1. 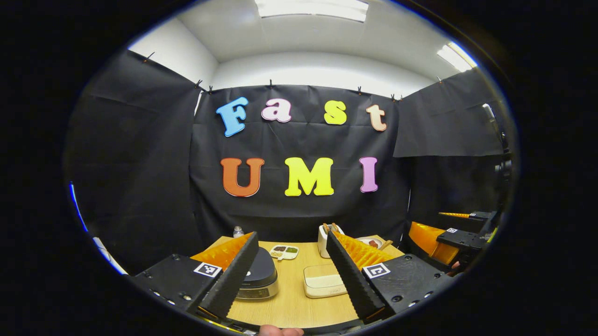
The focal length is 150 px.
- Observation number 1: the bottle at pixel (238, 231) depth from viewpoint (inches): 26.0
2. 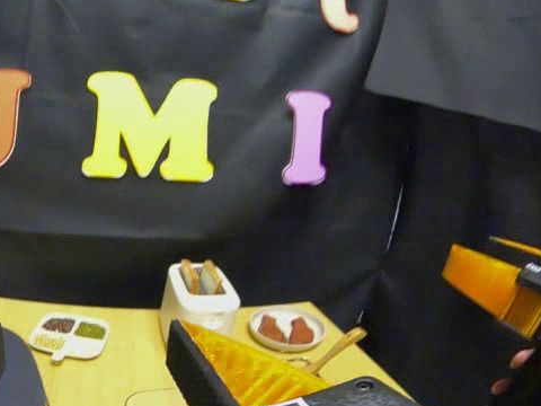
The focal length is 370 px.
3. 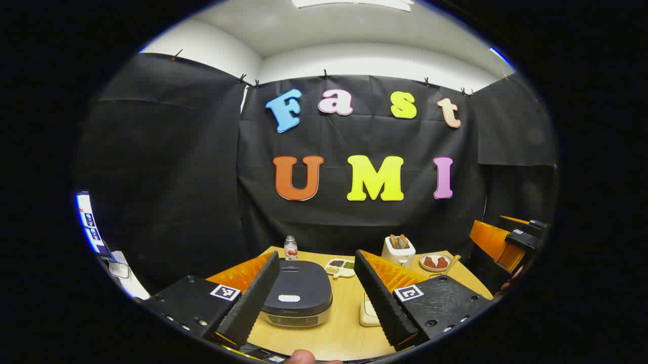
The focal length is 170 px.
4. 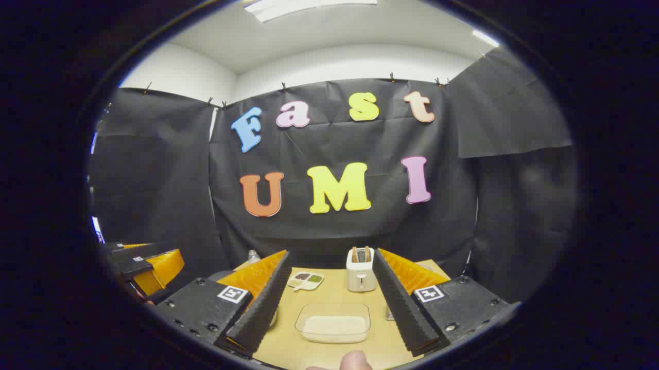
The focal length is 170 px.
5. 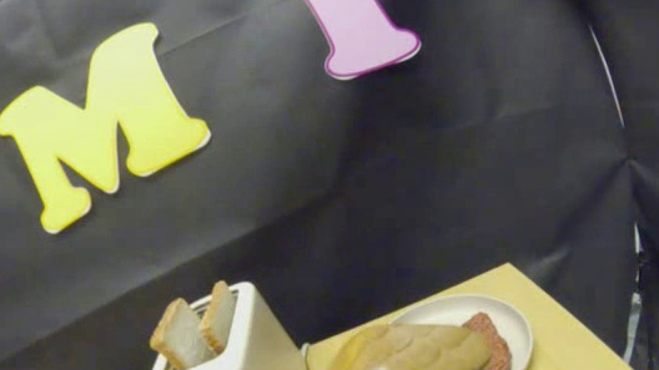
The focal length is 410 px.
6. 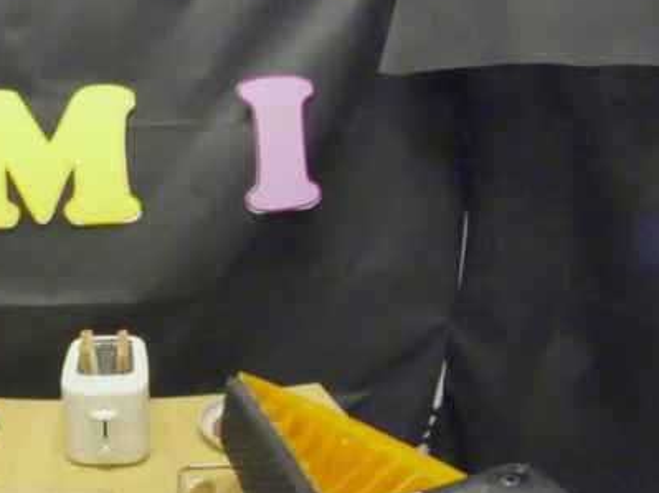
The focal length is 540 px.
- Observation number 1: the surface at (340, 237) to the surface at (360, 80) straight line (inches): 62.8
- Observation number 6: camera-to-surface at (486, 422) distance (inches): 45.0
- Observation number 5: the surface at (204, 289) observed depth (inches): 25.2
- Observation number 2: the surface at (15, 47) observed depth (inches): 23.9
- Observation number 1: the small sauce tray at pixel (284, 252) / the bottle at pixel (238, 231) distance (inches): 10.8
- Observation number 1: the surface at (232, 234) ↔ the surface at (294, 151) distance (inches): 31.5
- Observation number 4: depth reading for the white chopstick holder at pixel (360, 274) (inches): 21.6
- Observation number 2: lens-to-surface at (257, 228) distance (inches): 39.9
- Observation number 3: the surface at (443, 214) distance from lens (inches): 30.2
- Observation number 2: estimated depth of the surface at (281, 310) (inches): 36.3
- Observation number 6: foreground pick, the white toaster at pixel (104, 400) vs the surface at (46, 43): white toaster at pixel (104, 400)
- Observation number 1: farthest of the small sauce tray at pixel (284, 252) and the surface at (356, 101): surface at (356, 101)
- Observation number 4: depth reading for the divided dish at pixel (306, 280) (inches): 27.0
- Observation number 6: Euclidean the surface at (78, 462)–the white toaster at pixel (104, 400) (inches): 5.4
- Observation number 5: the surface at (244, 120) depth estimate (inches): 24.9
